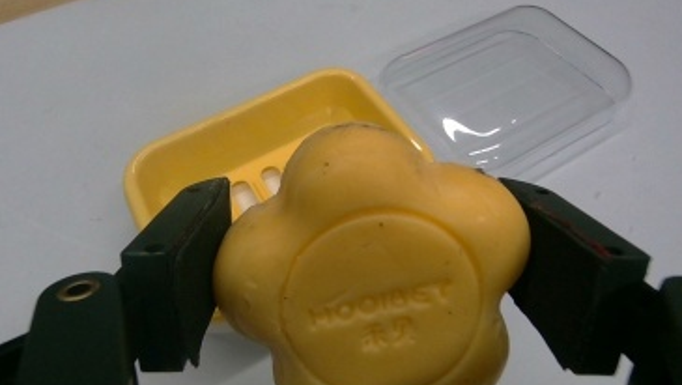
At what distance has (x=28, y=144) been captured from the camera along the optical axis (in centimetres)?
23.0

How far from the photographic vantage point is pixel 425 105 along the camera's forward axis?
0.250m

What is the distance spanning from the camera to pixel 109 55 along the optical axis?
0.885ft

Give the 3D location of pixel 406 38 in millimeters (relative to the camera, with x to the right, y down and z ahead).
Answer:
(45, -108, 282)

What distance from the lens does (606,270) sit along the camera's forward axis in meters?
0.066

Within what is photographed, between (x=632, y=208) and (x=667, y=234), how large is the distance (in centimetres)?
1.9

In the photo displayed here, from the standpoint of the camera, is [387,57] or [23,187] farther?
[387,57]

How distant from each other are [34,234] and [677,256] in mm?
321

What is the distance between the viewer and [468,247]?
6.7 centimetres

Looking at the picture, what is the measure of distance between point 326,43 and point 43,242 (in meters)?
0.207

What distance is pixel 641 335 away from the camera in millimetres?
66

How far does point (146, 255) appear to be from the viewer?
0.063 m

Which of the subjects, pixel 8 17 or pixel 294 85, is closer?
pixel 294 85

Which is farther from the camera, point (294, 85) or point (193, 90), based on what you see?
point (193, 90)

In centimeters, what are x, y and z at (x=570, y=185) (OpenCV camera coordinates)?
(12.3, -0.4, 22.3)

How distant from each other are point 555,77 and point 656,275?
5.16 inches

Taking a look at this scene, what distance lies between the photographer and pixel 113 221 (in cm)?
20.6
